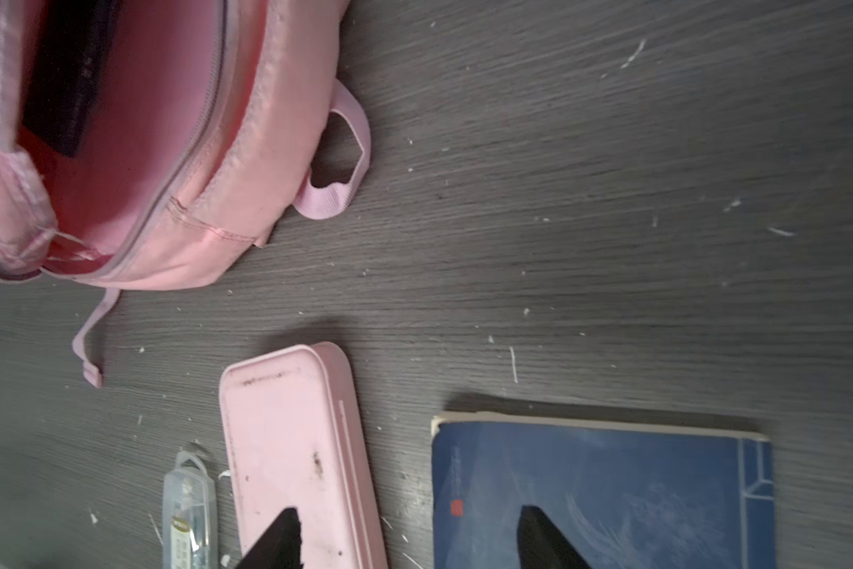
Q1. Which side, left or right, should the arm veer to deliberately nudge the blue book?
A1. right

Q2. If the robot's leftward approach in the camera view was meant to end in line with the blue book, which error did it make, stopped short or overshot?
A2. overshot

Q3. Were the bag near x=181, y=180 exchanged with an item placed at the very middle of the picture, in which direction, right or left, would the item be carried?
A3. left

